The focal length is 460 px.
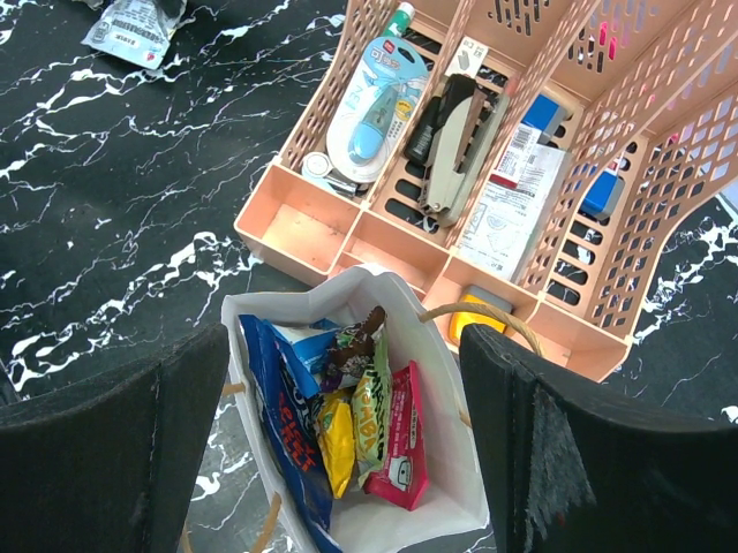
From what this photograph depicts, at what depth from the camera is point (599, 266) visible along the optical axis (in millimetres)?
462

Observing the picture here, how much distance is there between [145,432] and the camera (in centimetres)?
9.0

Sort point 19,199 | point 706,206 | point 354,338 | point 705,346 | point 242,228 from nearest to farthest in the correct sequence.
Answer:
point 354,338
point 242,228
point 19,199
point 705,346
point 706,206

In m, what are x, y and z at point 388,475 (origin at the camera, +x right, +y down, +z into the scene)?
(0.012, 0.126, 0.292)

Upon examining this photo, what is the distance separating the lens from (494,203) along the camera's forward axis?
0.45m

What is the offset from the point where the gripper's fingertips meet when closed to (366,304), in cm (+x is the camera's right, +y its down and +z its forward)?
(0.6, -0.1, 15.5)

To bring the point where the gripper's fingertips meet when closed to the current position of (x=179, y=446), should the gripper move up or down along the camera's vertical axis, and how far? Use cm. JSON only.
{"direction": "down", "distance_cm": 2.3}

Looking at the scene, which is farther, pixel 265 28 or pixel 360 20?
pixel 265 28

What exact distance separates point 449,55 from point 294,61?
0.16 m

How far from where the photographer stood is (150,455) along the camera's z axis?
93 mm

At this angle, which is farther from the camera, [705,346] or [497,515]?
[705,346]

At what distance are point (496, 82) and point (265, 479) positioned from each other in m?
0.46

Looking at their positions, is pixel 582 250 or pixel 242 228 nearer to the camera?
pixel 242 228

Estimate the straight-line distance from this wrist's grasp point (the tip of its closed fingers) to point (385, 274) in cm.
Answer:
9.4

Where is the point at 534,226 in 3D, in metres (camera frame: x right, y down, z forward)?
(0.161, -0.053, 0.443)

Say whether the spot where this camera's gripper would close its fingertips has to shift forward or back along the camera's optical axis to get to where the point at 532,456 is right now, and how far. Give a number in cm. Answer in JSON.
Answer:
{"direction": "back", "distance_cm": 5.7}

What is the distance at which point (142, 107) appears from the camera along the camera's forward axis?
453 mm

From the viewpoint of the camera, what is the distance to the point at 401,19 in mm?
477

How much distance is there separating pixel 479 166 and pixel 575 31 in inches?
5.82

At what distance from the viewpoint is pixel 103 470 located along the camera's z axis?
0.07 meters

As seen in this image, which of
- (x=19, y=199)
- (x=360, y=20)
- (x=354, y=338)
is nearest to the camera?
(x=354, y=338)

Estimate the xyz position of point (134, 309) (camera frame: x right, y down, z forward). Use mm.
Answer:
(-217, 26, 415)

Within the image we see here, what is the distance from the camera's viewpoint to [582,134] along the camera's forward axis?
18.59 inches

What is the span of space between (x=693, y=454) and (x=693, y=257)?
534 mm

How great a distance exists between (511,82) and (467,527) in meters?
0.44

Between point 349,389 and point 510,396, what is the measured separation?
0.24 meters

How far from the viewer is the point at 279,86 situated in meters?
0.47
